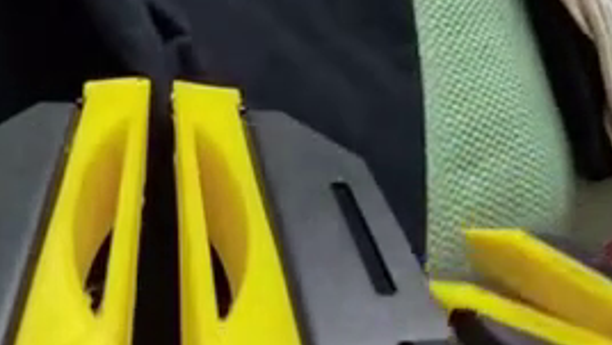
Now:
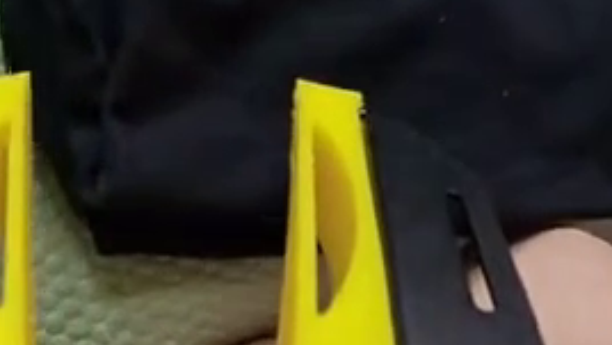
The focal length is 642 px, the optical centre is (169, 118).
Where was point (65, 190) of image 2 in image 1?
out of view
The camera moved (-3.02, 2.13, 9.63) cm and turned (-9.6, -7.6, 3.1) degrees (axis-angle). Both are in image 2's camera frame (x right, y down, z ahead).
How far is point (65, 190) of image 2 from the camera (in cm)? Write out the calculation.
In image 1: out of view, so can't triangulate
Depth by eye ≈ 18.9 cm
